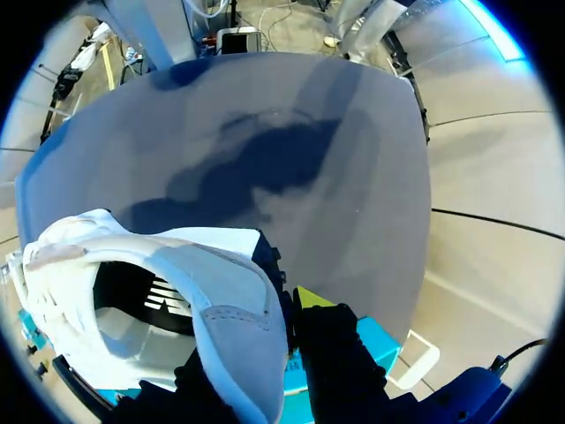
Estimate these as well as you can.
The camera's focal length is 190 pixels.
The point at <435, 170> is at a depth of 105.4 cm.
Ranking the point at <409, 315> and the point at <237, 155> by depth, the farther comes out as the point at <409, 315>.
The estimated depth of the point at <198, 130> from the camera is 28.0 cm.
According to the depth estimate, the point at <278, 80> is 29.2 cm from the camera.
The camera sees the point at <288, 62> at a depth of 28.8 cm.
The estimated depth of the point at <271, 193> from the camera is 32.0 cm.
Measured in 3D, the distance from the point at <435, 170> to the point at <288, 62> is 141.6 cm.
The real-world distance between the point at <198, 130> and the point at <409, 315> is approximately 78.1 cm.
